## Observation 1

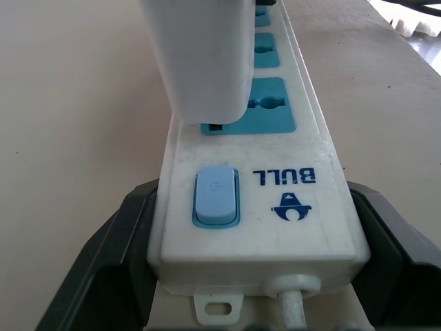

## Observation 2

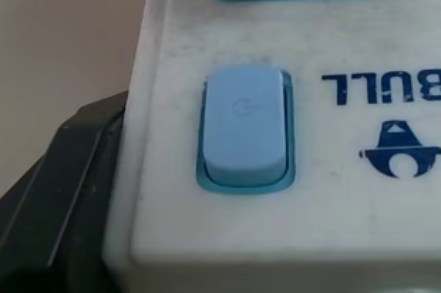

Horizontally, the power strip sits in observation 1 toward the right.
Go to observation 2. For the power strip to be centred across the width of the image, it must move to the left.
